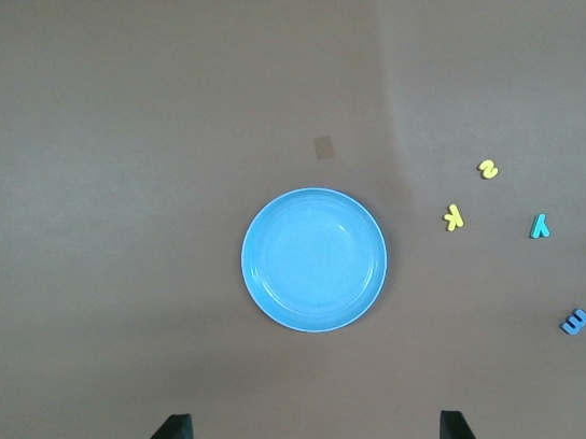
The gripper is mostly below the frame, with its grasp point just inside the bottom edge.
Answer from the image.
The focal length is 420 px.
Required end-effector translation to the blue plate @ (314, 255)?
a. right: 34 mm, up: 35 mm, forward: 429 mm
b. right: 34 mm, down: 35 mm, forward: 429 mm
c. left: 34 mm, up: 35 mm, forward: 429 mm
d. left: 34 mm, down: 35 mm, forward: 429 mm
c
